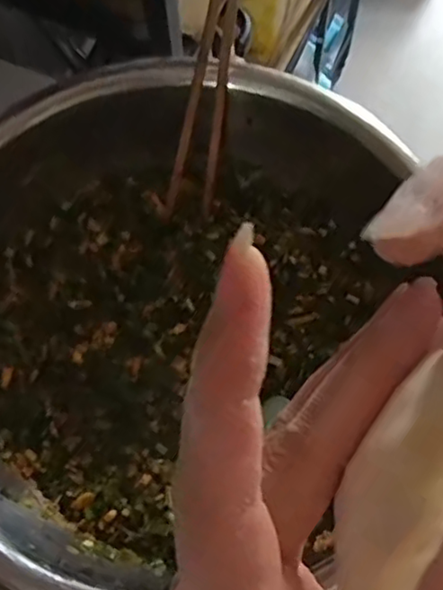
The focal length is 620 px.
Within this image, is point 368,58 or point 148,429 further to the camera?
point 368,58

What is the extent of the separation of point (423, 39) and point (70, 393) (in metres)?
1.567

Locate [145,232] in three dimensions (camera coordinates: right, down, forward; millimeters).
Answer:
(-58, -46, 481)

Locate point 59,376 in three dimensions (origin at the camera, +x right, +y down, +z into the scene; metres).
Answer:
(-0.115, 0.059, 0.441)

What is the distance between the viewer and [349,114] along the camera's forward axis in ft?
1.374

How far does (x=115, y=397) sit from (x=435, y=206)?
12.56 inches

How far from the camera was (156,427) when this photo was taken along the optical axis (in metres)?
0.415

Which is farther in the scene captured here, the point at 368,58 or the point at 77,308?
the point at 368,58

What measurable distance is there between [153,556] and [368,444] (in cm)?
29.8

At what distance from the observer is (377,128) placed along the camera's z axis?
415 millimetres

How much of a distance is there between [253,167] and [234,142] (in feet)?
0.077

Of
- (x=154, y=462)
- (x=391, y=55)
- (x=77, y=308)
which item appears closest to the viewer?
(x=154, y=462)

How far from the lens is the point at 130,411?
41.7 centimetres

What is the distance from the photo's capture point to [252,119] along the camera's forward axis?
1.537 feet

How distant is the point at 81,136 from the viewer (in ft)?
1.548

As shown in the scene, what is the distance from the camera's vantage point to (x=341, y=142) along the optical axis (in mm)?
450

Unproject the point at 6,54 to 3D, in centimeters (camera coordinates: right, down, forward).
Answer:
(-21.9, -24.4, 68.0)

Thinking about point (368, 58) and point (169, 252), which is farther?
point (368, 58)

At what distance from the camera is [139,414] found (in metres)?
0.417

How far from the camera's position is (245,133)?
477 millimetres

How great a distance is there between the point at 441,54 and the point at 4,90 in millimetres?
1420

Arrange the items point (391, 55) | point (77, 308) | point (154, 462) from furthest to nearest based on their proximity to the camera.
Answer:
point (391, 55) > point (77, 308) > point (154, 462)

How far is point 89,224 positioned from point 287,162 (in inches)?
6.13
